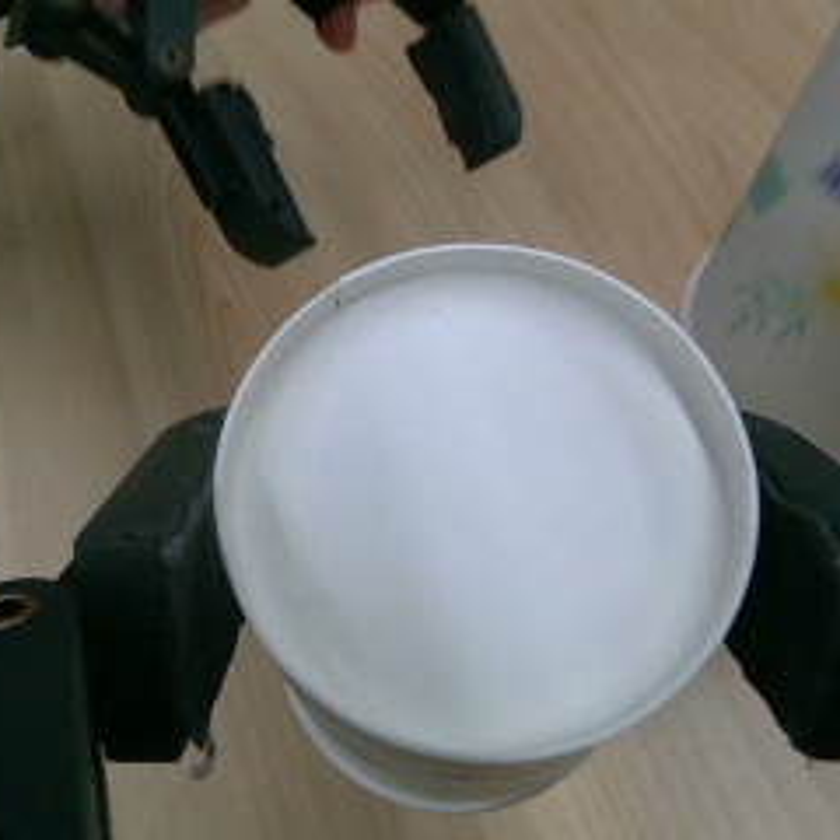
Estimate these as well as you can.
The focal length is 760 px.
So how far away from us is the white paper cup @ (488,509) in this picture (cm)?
Roughly 7.9 cm.
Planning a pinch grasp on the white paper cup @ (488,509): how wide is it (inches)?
My estimate is 2.1 in.
